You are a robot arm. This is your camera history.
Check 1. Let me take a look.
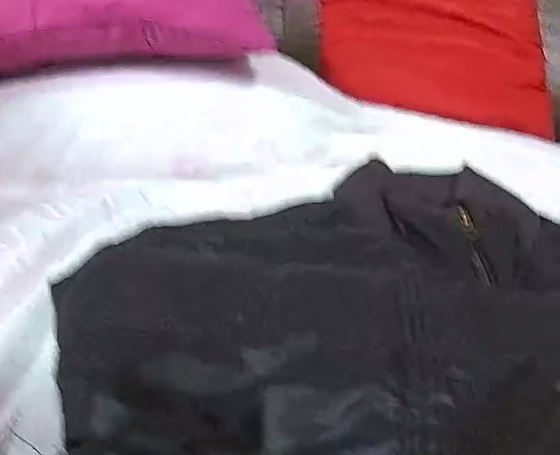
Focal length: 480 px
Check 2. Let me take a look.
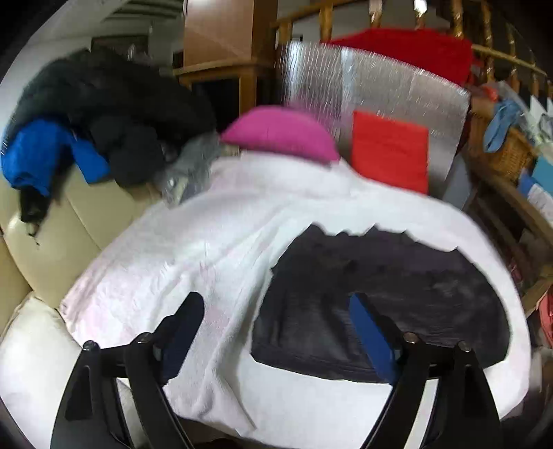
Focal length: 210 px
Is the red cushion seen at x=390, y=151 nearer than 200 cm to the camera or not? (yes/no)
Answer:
yes
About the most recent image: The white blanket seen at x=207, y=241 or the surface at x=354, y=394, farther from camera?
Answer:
the white blanket seen at x=207, y=241
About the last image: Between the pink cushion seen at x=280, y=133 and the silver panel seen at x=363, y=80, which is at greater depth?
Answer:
the silver panel
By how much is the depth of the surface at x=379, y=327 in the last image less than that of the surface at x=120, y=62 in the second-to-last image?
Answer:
40.6 cm
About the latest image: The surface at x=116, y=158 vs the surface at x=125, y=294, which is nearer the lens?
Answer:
the surface at x=125, y=294
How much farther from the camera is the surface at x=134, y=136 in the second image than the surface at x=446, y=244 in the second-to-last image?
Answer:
9.9 cm
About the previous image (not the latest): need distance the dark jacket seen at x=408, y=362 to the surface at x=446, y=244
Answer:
about 11.2 cm
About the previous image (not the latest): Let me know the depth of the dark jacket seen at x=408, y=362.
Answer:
about 21.8 cm
